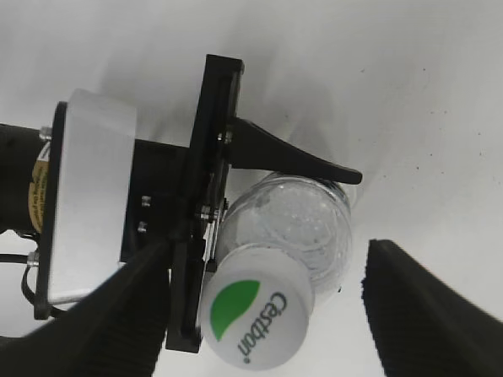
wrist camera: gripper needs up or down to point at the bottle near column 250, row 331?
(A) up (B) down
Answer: (B)
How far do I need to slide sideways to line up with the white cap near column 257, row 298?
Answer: left 0.3 centimetres
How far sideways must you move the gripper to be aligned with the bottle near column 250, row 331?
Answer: left 0.5 centimetres
